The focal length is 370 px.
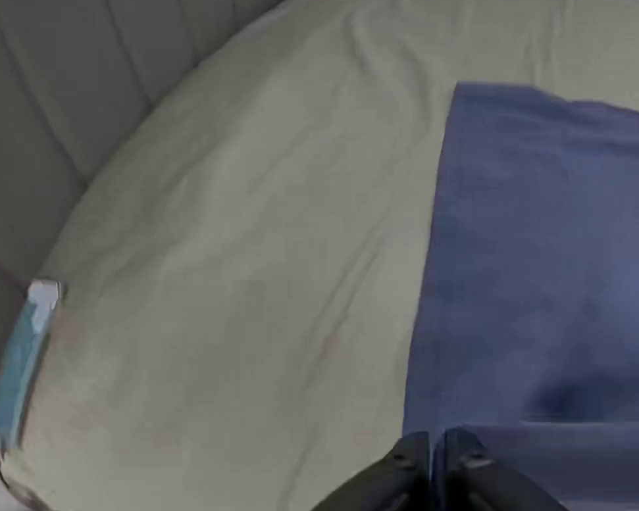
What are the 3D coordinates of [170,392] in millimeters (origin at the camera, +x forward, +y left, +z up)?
(253, 114, -94)

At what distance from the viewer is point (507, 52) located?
41.4cm

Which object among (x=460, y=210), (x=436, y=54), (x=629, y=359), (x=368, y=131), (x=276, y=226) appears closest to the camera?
(x=629, y=359)

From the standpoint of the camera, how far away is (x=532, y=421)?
0.562ft

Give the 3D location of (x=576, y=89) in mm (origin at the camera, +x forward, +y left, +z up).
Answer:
(339, -284, 206)

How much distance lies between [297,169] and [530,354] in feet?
0.85

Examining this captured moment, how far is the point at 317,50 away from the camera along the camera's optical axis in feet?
1.70

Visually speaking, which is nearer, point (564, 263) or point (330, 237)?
point (564, 263)

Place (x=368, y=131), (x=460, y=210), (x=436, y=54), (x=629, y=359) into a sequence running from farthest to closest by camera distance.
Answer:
1. (x=436, y=54)
2. (x=368, y=131)
3. (x=460, y=210)
4. (x=629, y=359)

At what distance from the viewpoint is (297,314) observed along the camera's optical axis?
0.851 feet

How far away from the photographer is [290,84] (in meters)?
0.46

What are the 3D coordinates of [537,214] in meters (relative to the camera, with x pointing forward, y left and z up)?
(0.252, -0.164, 0.035)

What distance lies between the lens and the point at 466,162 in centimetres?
30.1

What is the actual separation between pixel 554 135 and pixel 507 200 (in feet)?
0.36

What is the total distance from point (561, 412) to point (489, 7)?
0.68m

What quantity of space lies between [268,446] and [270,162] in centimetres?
25.9

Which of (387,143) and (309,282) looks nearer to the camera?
(309,282)

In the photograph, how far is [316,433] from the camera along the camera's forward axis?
0.21m

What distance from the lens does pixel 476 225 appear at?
26.0cm

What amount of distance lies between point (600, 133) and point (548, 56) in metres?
0.18

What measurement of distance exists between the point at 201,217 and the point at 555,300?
30.6 centimetres

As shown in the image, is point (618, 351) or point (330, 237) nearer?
point (618, 351)

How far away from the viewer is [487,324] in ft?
0.70
